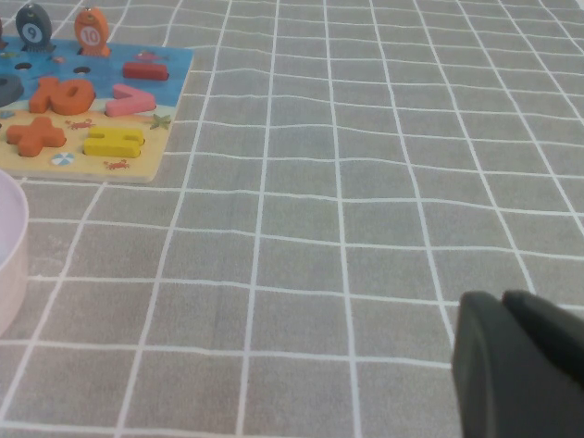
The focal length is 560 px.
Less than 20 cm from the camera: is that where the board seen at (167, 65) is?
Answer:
No.
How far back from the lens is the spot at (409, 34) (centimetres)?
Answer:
It's roughly 54.4 cm from the lens.
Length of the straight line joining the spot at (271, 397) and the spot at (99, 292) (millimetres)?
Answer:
approx 108 mm
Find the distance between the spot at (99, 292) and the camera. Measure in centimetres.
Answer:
It's about 28.6 cm away.
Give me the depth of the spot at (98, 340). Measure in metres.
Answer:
0.263 m from the camera.
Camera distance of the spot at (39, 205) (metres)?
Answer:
Somewhere near 0.337 m.
